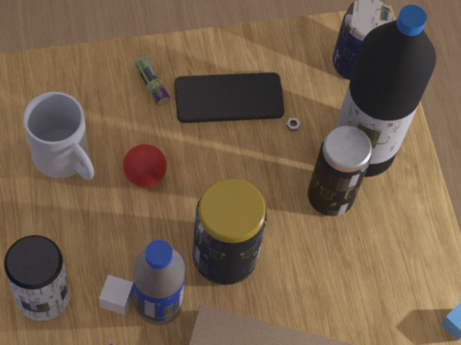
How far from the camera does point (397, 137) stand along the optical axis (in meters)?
1.33

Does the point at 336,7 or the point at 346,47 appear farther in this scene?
the point at 336,7

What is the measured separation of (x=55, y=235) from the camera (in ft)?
4.45

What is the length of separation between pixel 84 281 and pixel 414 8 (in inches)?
20.53

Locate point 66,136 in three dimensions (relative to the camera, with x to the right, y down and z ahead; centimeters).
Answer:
(-21.6, -4.8, 141.4)

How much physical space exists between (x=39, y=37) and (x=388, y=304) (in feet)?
4.38

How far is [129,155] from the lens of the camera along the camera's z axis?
1.36 m

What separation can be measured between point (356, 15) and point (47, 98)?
41.2cm

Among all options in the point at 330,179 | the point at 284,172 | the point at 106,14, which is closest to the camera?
the point at 330,179

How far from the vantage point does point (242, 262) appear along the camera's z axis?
127.6cm

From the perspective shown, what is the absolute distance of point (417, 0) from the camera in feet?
8.30

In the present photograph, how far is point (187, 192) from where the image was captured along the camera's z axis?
139.3cm

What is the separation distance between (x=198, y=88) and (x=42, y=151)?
0.24 m

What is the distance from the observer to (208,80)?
4.792 feet

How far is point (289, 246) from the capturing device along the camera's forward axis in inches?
53.91

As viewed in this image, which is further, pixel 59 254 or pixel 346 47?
pixel 346 47

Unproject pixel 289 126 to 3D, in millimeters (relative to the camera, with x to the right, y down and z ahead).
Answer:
(80, -61, 1436)
